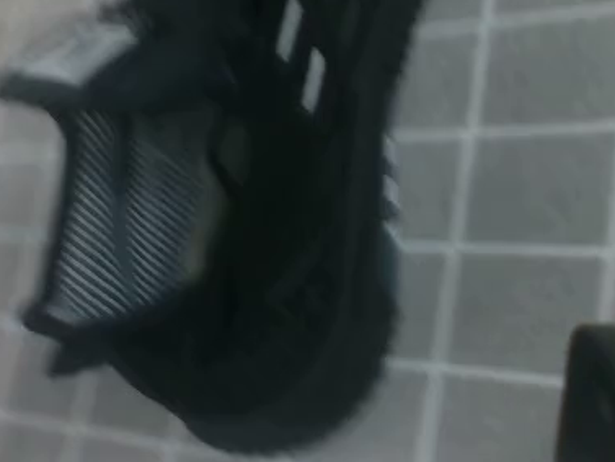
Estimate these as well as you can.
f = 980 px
camera depth of the shoe at (255, 121): 0.303 m.
camera depth of point (478, 448): 0.295 m.
camera depth of point (149, 57): 0.284 m.
camera depth of point (30, 173): 0.424 m.
camera depth of point (415, 191): 0.326 m.
camera depth of point (297, 461): 0.323 m.
point (402, 399) depth value: 0.310 m.
